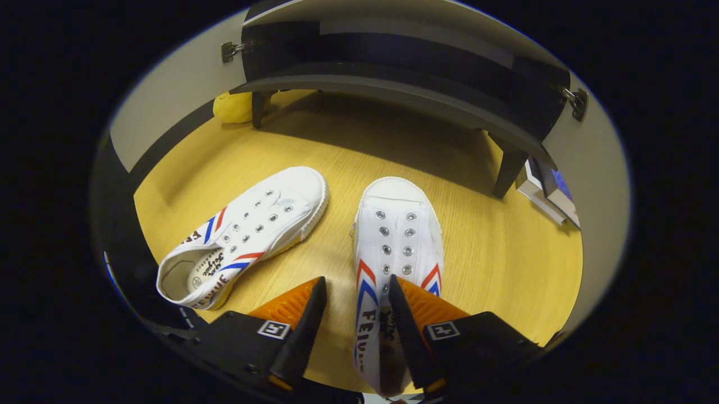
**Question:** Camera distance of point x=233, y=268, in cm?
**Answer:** Point x=233, y=268 is at a depth of 10.3 cm.

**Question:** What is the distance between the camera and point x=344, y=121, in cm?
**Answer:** Seen from the camera, point x=344, y=121 lies at a depth of 29.6 cm.

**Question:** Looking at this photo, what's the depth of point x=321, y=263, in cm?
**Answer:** From the viewpoint of this photo, point x=321, y=263 is 15.3 cm away.

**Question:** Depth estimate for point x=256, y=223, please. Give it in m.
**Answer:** The depth of point x=256, y=223 is 0.133 m.

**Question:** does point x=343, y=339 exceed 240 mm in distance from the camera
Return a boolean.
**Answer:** False

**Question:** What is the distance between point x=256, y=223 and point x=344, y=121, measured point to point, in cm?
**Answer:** The real-world distance between point x=256, y=223 and point x=344, y=121 is approximately 26.0 cm.

